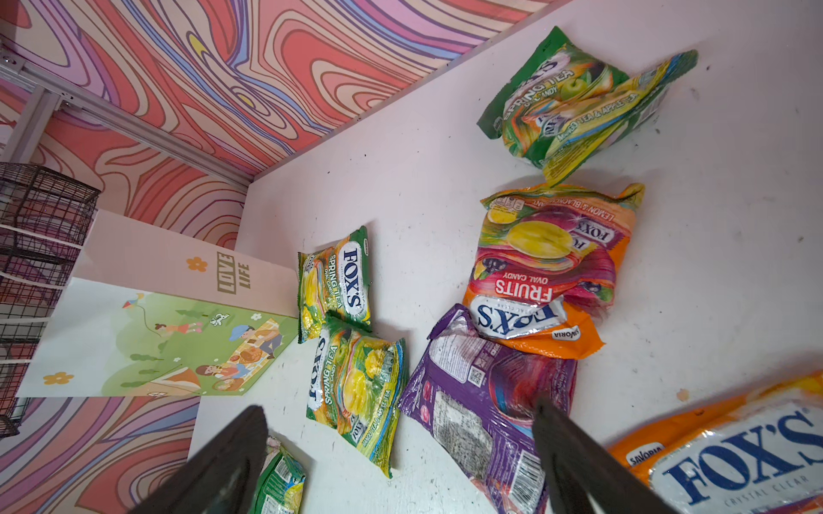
- jaw tips to the purple packet located at 476,382 forward along the tool axis: 0.101 m
- the orange snack packet located at 555,234 depth estimate: 0.242 m
- fingertip distance (the green apple tea packet located at 561,88): 0.305 m
- the purple packet located at 476,382 left or right of hand: Right
